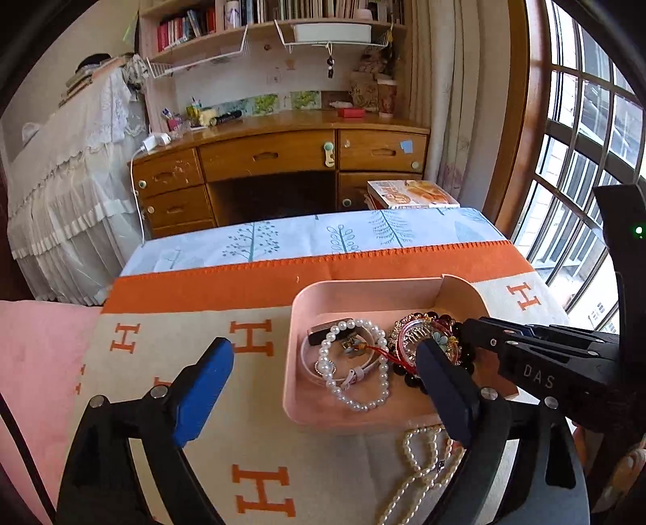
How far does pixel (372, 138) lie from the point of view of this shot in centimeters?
The camera depth at pixel (372, 138) is 74.9 cm.

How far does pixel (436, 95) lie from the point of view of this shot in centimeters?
The camera depth at pixel (436, 95) is 62.0 cm.

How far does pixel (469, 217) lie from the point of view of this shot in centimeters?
The camera depth at pixel (469, 217) is 39.4 cm.

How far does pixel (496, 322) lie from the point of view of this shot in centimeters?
The camera depth at pixel (496, 322) is 14.9 cm.

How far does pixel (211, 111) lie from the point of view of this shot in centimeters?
The camera depth at pixel (211, 111) is 96.1 cm.

